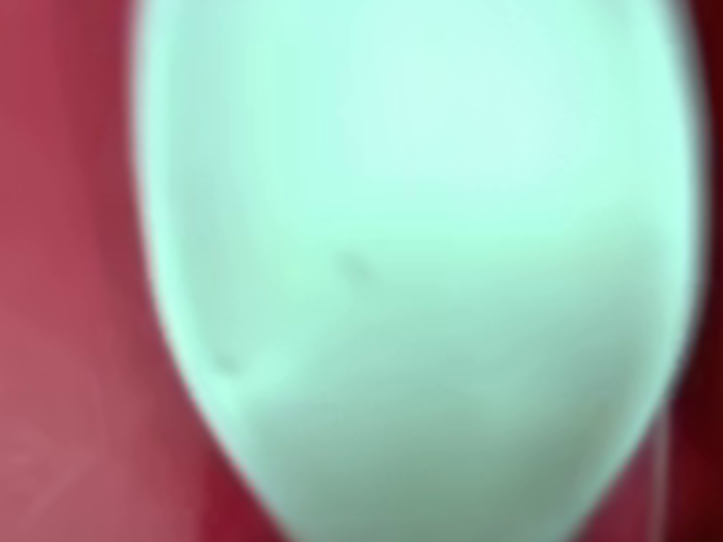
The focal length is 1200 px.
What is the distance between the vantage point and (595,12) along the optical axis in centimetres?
7.3

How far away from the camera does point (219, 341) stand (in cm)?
8.3

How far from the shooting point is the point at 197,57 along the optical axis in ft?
0.25

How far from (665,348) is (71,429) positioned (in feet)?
0.15

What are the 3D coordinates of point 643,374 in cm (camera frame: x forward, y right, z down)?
(8.4, 2.0, 0.7)

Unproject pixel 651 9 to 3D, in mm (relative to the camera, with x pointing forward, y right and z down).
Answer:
(74, 18, -16)

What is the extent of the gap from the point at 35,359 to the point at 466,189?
0.04 metres

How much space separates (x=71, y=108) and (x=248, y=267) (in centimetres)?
1.6

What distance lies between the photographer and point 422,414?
0.09 metres

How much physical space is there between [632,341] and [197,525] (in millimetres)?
38

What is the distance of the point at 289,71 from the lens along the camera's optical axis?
0.250ft

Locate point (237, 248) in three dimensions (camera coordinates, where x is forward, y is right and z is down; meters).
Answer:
(0.081, -0.008, -0.002)

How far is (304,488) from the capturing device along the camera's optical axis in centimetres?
8.7

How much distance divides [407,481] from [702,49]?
0.120ft

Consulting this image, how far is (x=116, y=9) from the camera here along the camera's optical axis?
76 mm

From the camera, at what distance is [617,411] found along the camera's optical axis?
0.09 m

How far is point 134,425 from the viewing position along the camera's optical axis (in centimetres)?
9.2
